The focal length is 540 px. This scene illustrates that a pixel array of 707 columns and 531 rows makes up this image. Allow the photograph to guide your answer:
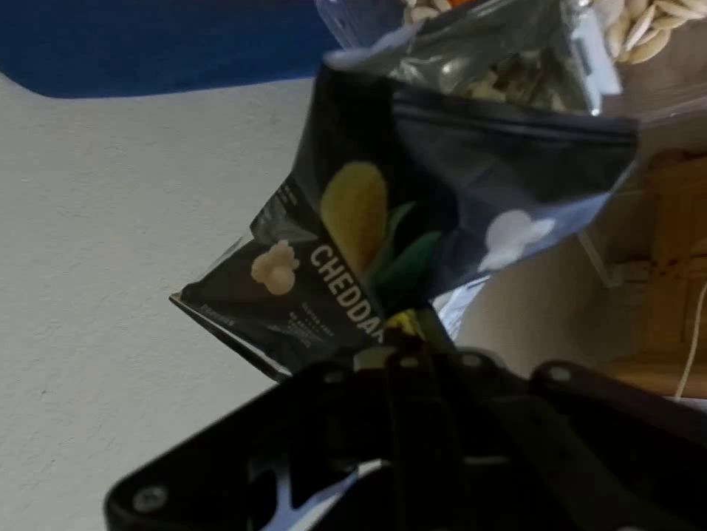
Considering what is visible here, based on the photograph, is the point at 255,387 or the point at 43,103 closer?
the point at 43,103

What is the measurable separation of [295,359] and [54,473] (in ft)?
1.598

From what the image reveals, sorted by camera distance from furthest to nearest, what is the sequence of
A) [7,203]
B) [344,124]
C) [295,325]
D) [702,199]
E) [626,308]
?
[626,308]
[702,199]
[7,203]
[295,325]
[344,124]

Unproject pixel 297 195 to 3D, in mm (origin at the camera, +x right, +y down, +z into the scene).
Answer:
(-16, -19, 150)

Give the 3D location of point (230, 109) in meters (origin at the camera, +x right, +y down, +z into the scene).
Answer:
(-0.162, -0.205, 0.704)

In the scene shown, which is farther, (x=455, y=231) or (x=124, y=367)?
(x=124, y=367)

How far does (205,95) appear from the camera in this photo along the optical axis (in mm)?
680

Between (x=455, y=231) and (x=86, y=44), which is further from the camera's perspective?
(x=86, y=44)

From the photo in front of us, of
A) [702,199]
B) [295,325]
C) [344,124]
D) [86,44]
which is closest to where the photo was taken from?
[344,124]

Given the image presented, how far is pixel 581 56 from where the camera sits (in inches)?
5.18

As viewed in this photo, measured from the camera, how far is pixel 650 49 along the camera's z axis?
24.1 cm

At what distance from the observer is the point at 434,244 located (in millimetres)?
138

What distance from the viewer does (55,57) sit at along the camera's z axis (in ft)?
1.497

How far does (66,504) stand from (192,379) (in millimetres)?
179

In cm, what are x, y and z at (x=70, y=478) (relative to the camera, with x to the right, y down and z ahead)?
(-28.6, 21.6, 52.8)

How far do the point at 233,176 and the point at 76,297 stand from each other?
250 millimetres

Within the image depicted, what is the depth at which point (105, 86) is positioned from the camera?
0.464m

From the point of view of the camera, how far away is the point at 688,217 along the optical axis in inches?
44.03

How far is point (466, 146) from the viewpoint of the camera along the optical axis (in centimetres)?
12.7

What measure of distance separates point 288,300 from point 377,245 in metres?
0.035

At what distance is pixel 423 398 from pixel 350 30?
206 millimetres

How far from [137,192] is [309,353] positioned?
1.713ft

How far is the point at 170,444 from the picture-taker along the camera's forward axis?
1.974 ft
